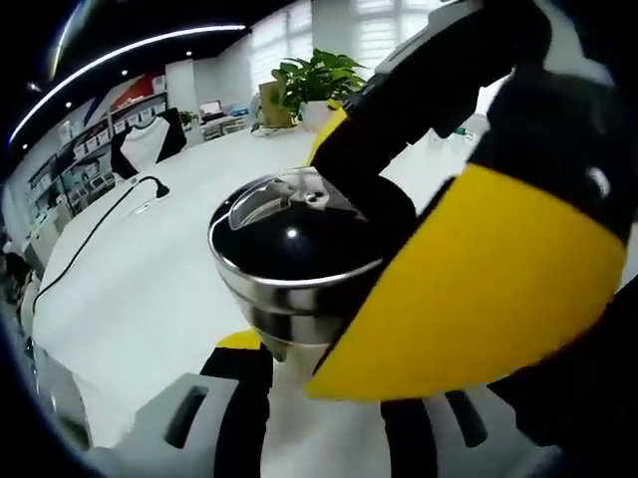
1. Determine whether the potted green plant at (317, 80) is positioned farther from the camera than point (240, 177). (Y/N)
Y
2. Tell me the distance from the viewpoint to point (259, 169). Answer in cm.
42.4 cm
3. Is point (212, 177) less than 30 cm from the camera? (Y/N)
N
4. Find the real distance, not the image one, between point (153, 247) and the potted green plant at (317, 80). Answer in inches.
30.3 in
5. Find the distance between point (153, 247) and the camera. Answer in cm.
22.8 cm
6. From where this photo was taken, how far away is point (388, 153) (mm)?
76 mm
